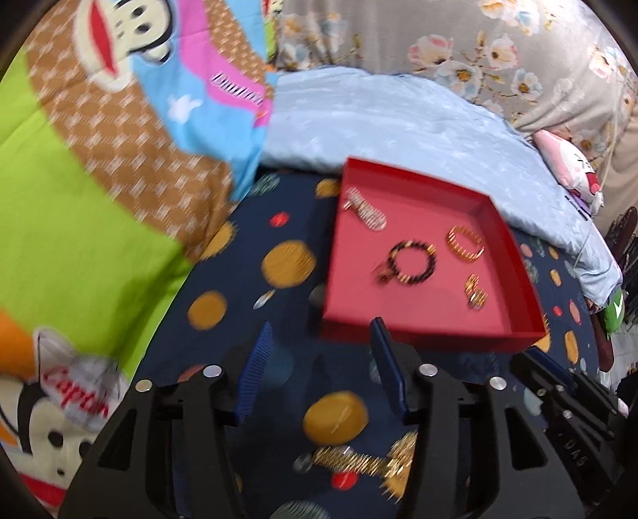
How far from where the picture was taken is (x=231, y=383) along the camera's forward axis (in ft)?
0.234

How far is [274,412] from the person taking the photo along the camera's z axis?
0.160m

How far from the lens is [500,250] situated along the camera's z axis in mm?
277

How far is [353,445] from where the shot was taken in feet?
0.487

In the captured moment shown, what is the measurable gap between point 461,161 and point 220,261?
473mm

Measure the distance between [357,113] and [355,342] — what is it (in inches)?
18.58

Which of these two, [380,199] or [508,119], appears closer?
[380,199]

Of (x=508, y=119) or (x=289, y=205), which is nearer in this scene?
(x=289, y=205)

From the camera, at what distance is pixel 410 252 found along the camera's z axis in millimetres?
280

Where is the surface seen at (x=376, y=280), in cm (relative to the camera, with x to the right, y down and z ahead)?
(6.0, 2.1, 25.0)

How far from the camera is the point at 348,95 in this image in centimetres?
57.7

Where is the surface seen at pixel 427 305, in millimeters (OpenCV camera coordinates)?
(114, 48, 237)

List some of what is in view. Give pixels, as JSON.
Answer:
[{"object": "gold chain", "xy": [359, 459]}]

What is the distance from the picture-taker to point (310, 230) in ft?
0.938

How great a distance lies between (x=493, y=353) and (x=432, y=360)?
8.0cm

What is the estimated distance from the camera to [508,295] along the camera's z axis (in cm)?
24.3

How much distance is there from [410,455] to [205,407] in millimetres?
183

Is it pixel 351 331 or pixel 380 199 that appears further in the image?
pixel 380 199
